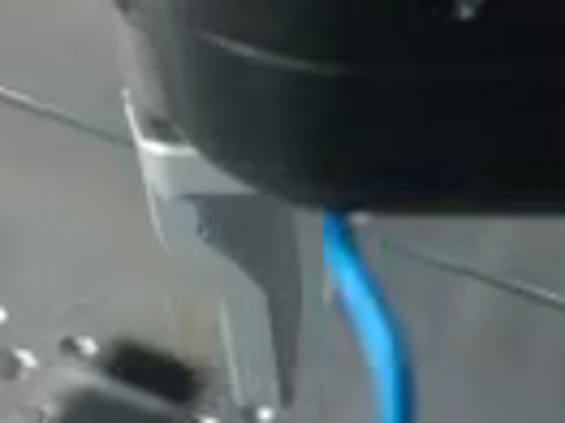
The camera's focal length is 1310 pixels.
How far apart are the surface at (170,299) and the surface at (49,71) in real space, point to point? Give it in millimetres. My estimate is 82 mm.
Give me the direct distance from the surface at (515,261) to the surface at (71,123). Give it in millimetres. That's roughly 119 mm.
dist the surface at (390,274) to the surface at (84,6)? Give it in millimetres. It comes to 118 mm.
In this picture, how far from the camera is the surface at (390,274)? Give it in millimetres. Maybe 328 mm.
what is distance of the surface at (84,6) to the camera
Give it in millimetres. Close to 376 mm.
